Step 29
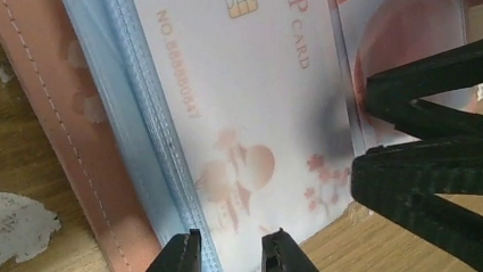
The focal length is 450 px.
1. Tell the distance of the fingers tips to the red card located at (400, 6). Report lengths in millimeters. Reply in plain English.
My estimate: 101 millimetres.
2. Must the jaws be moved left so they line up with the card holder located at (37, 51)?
yes
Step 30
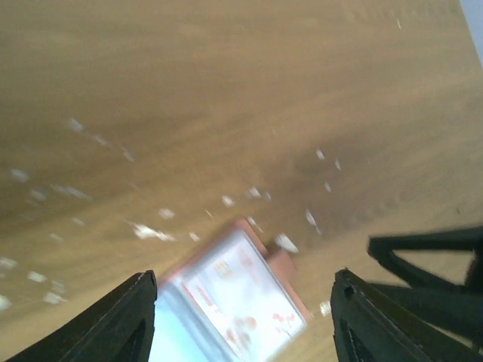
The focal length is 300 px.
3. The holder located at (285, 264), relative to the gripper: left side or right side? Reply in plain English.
Right, judging by the image.
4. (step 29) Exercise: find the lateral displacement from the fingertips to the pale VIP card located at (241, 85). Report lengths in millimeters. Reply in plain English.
Close to 3 millimetres to the right.
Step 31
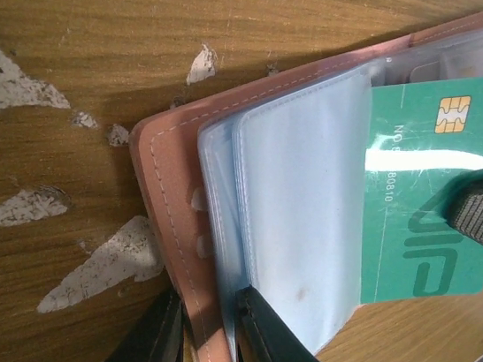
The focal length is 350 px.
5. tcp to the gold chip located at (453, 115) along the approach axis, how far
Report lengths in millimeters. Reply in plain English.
Roughly 30 millimetres.
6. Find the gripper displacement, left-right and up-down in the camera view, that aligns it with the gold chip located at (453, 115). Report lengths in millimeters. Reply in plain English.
Shift 73 millimetres to the right and 47 millimetres up.
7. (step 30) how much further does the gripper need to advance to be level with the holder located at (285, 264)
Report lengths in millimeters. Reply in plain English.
The holder located at (285, 264) is 120 millimetres ahead.
